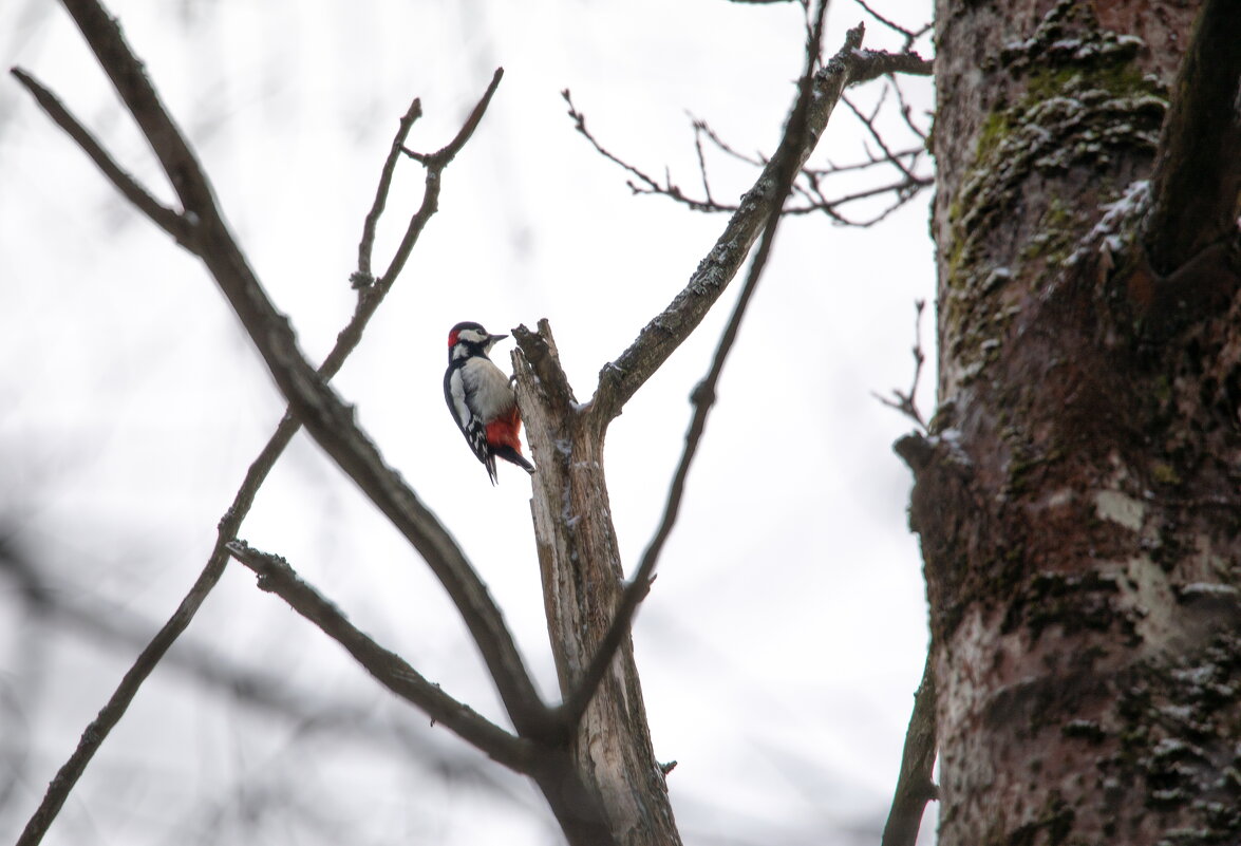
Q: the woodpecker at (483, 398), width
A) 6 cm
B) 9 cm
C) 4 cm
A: B
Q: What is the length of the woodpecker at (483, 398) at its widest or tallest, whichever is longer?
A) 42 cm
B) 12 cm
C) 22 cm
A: C
